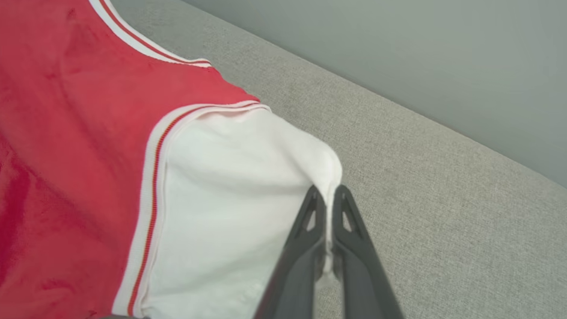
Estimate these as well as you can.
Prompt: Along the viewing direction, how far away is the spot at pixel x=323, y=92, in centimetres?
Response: 29.9 cm

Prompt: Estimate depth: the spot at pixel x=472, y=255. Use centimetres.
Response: 22.9 cm

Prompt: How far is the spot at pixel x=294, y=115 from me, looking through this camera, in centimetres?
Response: 27.4 cm

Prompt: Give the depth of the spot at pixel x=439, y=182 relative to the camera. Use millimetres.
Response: 260 mm

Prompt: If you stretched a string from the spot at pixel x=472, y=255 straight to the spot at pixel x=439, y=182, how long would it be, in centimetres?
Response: 6.9 cm

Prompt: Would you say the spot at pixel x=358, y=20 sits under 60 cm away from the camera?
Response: yes

